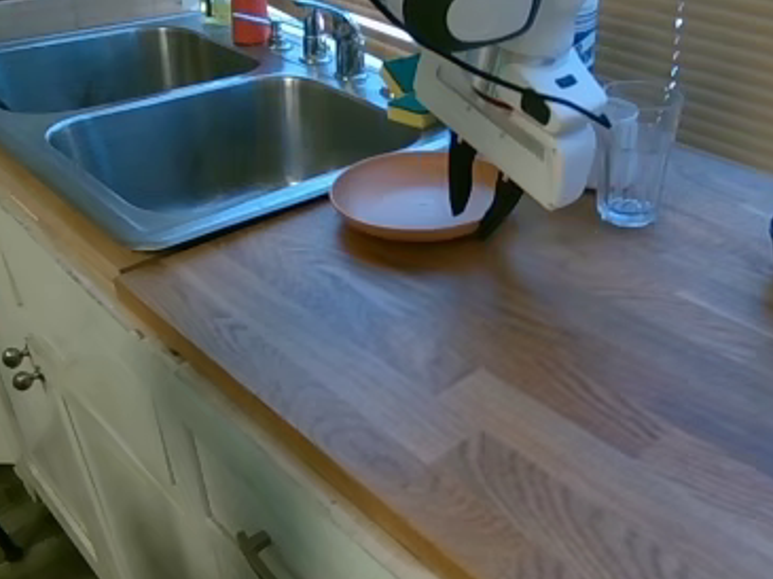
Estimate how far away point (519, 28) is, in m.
0.606
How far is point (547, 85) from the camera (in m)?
0.662
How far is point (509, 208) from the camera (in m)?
0.782
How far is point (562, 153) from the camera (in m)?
0.673
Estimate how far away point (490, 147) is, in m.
0.745
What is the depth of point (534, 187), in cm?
72.2
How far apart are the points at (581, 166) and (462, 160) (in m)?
0.143
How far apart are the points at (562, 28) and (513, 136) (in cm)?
10.5
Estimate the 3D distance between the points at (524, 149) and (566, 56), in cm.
8.6
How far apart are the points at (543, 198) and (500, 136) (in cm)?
6.7
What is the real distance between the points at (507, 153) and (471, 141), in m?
0.047
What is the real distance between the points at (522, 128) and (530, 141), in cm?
1.3
